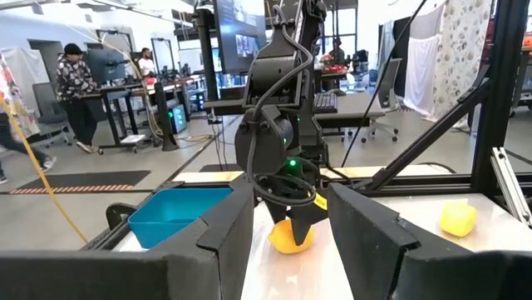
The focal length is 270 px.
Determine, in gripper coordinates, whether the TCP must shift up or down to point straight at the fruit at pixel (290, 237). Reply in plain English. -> Go down.
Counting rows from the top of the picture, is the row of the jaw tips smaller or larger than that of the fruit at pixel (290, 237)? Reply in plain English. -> The row number is smaller for the jaw tips.
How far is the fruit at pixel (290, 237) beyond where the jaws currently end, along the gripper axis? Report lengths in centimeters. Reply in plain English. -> Approximately 25.8 cm.
